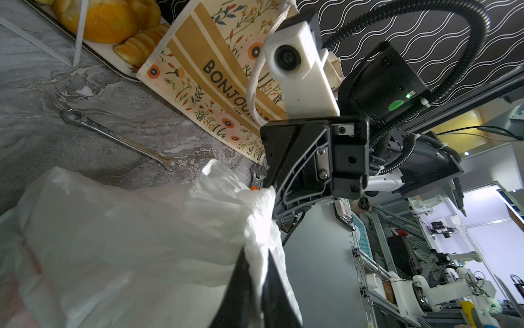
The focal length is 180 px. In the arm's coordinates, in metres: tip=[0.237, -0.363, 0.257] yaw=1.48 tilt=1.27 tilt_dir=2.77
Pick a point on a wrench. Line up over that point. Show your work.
Wrench: pixel (73, 116)
Spot straight below the gripper: (128, 296)
Error right in the image ≈ -0.156 m
Error up in the image ≈ 0.201 m
Image right, in the arm's axes = (cos(yaw), sin(yaw)) = (cos(1.48), sin(1.48)) = (0.091, 0.996)
Image up, in the arm's axes = (-sin(yaw), cos(yaw)) = (-0.996, 0.091)
Move = error right × image right + error up × image up = -0.156 × (0.091, 0.996) + 0.201 × (-0.996, 0.091) = (-0.214, -0.137) m
Target = tip + move = (0.237, -0.363) + (-0.214, -0.137) = (0.023, -0.500) m
Distance to move = √((-0.214)² + (-0.137)²) = 0.254 m
Lined up to begin with (within 0.02 m)? 0.254 ≥ 0.02, so no
